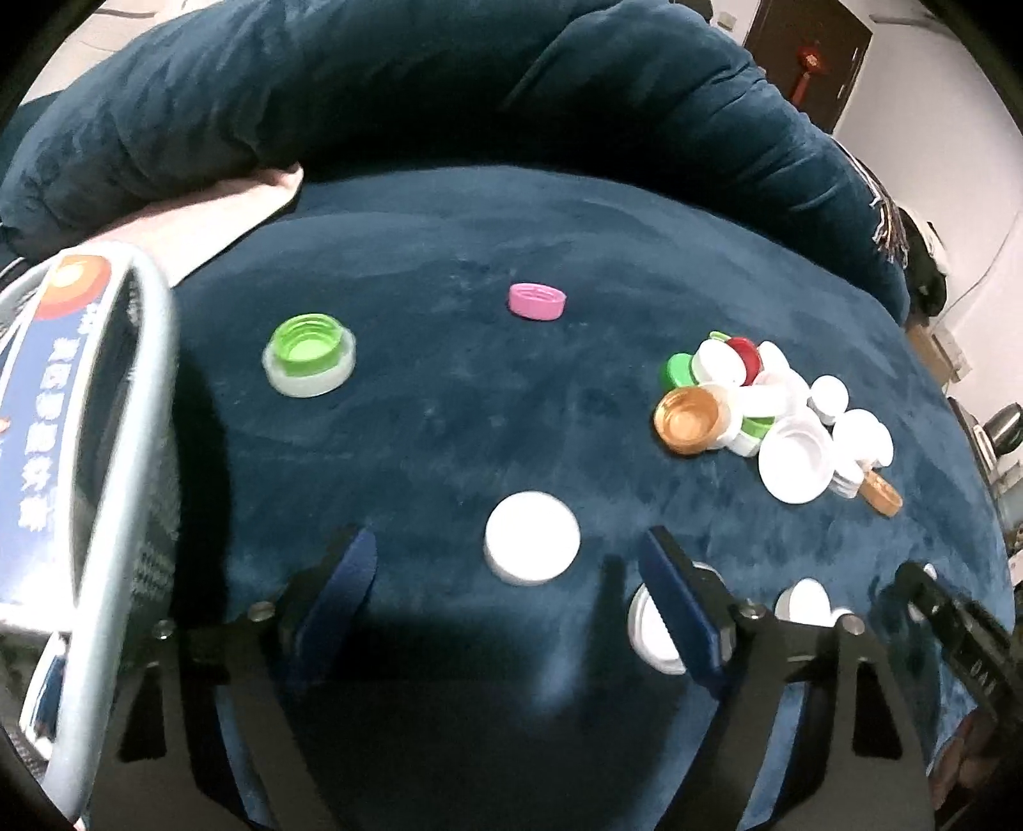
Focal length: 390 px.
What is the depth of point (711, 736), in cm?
4.2
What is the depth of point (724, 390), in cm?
16.2
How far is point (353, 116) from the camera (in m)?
0.280
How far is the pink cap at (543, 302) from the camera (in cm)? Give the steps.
Real size ≈ 3.0 cm
Edges: (508, 297), (564, 305)
Apparent size = √((564 − 508)² + (305 − 297)²) = 57 px
Depth = focal length × real size ÷ apparent size = 390 × 3.0 ÷ 57 = 20.5 cm
